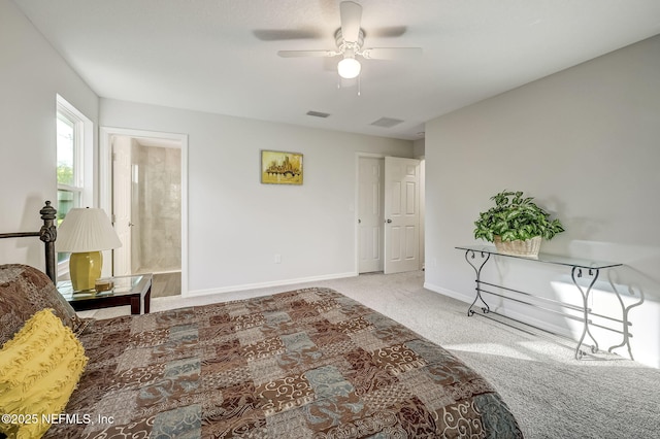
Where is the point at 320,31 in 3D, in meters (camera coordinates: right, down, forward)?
(-0.07, -1.32, 2.00)

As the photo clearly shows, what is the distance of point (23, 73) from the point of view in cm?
186

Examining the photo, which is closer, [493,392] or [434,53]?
[493,392]

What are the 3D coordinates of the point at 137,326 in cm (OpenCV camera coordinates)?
(-95, 53, 141)

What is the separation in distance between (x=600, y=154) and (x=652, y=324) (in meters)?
1.35

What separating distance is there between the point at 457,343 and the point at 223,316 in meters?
1.98

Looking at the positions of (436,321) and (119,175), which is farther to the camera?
(119,175)

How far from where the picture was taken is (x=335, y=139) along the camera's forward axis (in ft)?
15.1

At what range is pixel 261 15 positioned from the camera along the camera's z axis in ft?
6.11

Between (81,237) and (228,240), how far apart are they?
1.99m

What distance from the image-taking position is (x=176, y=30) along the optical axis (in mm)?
2016

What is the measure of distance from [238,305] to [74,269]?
1.29 metres

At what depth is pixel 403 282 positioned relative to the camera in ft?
14.4

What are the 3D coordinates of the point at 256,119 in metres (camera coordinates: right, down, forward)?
(-1.03, -1.41, 3.99)

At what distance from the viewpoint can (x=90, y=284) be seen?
80.4 inches

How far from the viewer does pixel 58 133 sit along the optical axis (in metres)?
2.57

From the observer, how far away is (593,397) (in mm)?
1752

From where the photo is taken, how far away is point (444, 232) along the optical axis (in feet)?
12.6

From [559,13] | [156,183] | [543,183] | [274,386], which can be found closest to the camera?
[274,386]

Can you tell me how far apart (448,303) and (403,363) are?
268 centimetres

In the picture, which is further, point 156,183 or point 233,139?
point 156,183

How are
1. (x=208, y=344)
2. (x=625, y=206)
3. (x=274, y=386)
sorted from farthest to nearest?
(x=625, y=206) > (x=208, y=344) > (x=274, y=386)

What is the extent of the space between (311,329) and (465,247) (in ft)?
7.87
